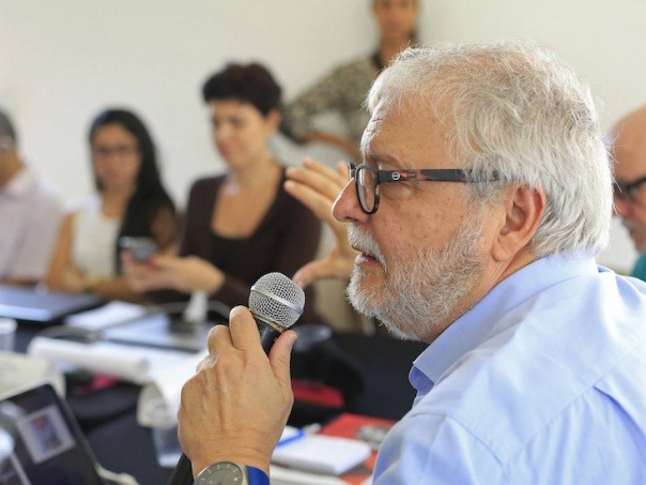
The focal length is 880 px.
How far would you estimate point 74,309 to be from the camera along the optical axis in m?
2.74

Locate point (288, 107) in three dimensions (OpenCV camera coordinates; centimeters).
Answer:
(-19, -74, 480)

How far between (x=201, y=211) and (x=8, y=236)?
4.16ft

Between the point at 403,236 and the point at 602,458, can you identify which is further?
the point at 403,236

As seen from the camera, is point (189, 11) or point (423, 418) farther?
point (189, 11)

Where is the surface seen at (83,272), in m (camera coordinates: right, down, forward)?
(-1.01, 0.13, 3.70)

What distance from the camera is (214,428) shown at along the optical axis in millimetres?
1053

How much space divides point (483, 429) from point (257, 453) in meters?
0.31

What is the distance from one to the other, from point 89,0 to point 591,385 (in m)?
5.18

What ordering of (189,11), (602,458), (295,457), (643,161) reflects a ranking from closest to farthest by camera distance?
1. (602,458)
2. (295,457)
3. (643,161)
4. (189,11)

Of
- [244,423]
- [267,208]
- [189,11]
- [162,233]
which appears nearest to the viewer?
[244,423]

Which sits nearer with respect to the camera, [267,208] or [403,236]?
[403,236]

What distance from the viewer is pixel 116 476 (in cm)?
153

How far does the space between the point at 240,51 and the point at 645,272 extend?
3.28 m

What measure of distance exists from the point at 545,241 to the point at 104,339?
5.28 feet

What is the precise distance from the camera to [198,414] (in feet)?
3.53

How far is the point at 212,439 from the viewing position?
1047 millimetres

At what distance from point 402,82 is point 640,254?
1393 mm

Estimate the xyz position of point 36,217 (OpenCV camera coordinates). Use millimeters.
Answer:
(-1304, -112, 3983)

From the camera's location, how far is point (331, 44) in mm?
4809

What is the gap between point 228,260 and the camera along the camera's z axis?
9.75ft

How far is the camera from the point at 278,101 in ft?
10.1

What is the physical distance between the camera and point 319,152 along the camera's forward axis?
4836mm
